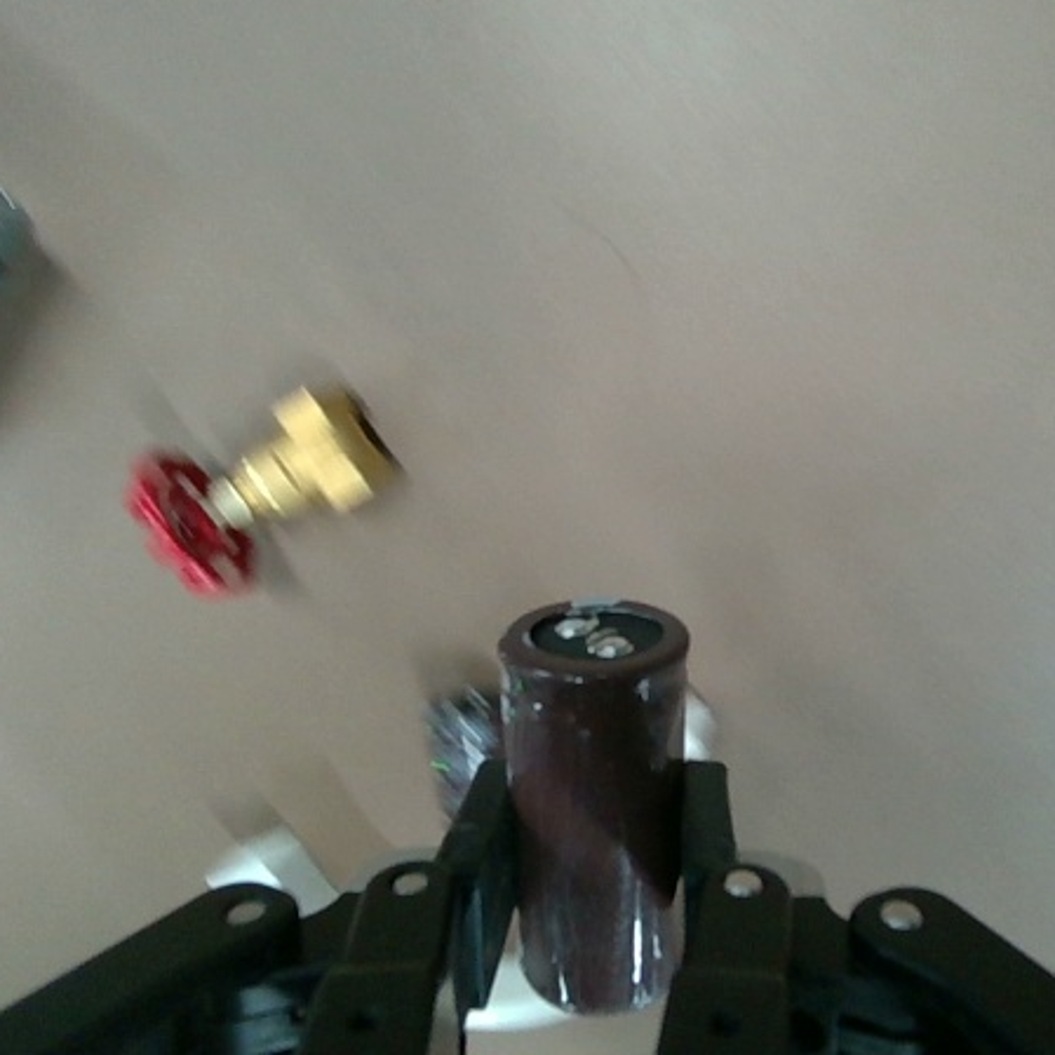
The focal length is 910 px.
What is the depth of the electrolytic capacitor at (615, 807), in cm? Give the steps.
True span ≈ 2.6 cm
Edges: (515, 807), (680, 807)
Apparent span = 680 - 515 = 165 px
Depth = focal length · true span / apparent span = 910 · 2.6 / 165 = 14.3 cm
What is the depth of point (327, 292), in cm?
29.8
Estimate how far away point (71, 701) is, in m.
0.357
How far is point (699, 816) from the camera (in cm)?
13.9
